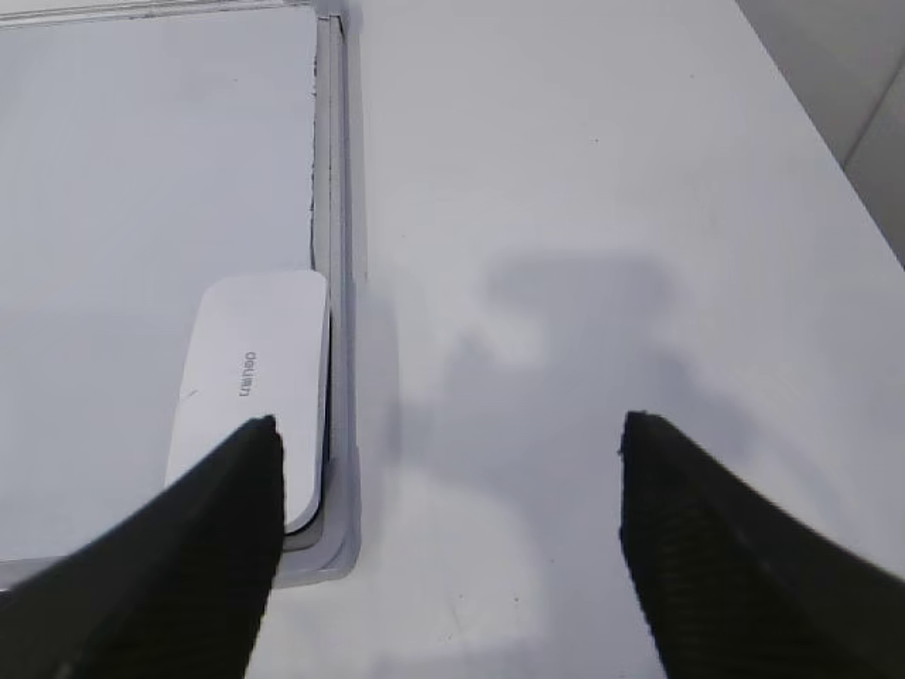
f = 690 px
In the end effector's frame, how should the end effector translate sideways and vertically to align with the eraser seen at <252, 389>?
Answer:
Shift 8.0 centimeters to the left and 7.6 centimeters down.
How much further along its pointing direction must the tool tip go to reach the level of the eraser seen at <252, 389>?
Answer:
About 15.5 centimeters.
